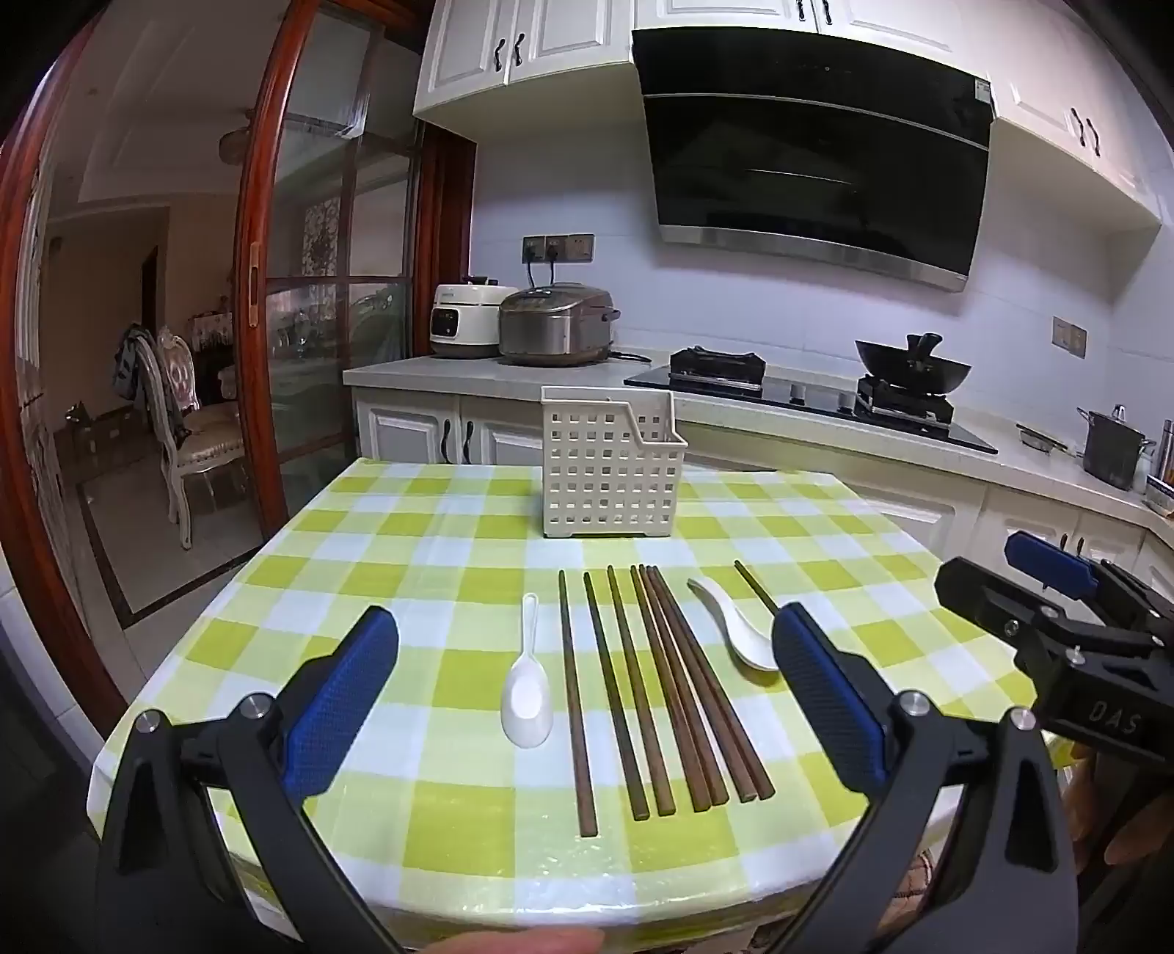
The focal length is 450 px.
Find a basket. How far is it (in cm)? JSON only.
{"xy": [613, 452], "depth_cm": 44.4}
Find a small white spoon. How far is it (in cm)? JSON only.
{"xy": [527, 713], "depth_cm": 25.2}
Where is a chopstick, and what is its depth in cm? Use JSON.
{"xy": [662, 789], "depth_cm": 20.5}
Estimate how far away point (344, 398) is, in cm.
129.2
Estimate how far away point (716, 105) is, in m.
0.774
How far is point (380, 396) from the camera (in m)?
1.076
